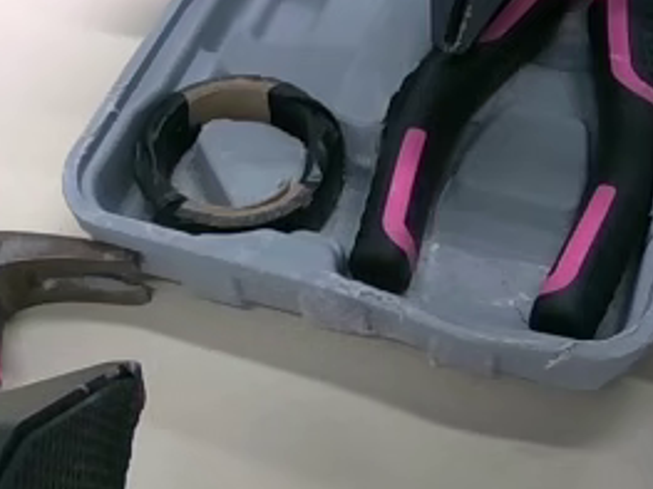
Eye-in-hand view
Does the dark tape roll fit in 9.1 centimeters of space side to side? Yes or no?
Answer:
yes
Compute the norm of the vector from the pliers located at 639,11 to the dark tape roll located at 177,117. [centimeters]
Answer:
10.4 centimeters
